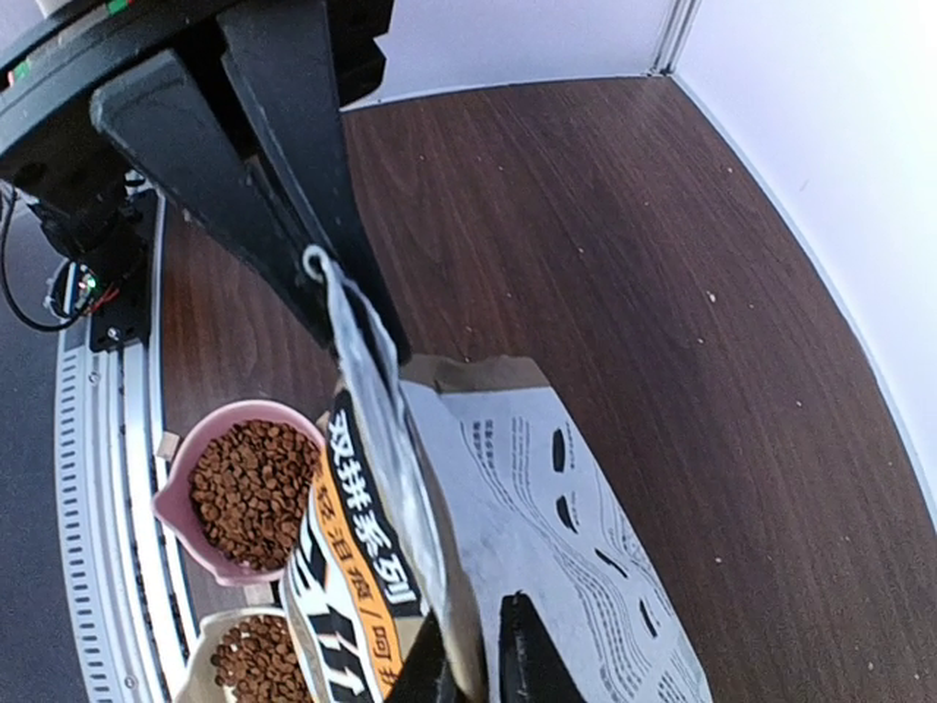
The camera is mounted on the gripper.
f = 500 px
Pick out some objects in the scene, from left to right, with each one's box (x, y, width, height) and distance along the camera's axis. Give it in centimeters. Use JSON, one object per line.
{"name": "pink bowl", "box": [152, 400, 173, 187], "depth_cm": 28.6}
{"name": "white bowl", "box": [173, 606, 112, 97], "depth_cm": 24.6}
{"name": "brown kibble", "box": [190, 420, 129, 150], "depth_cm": 30.3}
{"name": "brown kibble", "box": [211, 617, 102, 86], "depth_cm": 26.8}

